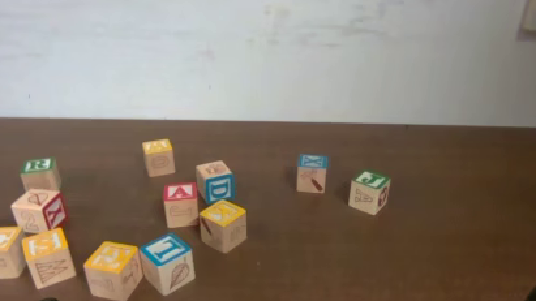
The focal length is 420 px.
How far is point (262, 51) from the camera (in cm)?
59.0
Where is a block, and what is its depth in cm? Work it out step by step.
Pixel: (112, 265)
Edges: (85, 264), (142, 277)
Size in the image = sqrt((142 - 85)^2 + (277 - 264)^2) = 58 px
Actual size ≈ 4.4 cm
Depth = focal length * actual size / size in the image = 420 * 4.4 / 58 = 31.9 cm
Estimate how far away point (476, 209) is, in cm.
44.4
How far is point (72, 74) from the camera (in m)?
0.603
